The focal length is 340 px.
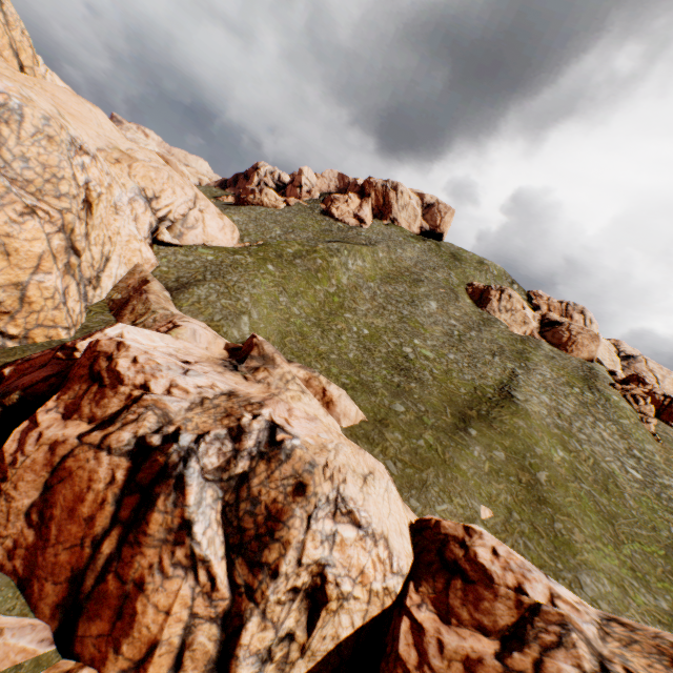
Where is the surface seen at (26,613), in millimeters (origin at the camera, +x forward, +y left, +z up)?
(10602, 9757, -8730)

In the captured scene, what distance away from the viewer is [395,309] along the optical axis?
5084cm

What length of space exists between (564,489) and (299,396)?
2150 cm

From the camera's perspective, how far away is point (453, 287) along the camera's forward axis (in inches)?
2645

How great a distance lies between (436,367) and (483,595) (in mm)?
28850

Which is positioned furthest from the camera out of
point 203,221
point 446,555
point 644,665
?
point 203,221

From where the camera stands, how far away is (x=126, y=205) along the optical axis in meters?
32.2

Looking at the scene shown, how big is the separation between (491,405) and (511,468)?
8740 millimetres

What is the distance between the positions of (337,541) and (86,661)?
313 inches

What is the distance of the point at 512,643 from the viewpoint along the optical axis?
10812mm

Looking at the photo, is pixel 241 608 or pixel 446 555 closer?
pixel 241 608

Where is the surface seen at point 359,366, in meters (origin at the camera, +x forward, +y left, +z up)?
(35.53, -2.39, -3.16)

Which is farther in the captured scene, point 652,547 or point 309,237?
point 309,237

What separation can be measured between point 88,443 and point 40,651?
597cm

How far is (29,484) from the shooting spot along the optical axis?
1211cm

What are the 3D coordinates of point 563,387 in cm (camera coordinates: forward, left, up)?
(4372, -2944, -663)

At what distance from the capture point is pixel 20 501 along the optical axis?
1194cm

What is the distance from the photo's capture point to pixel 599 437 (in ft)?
118

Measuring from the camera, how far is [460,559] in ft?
44.2

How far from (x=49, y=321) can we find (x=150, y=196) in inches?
753

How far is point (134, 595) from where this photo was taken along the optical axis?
403 inches

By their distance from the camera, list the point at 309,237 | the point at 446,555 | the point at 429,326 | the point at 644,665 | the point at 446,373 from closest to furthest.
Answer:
the point at 644,665
the point at 446,555
the point at 446,373
the point at 429,326
the point at 309,237

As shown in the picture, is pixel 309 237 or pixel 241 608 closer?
pixel 241 608
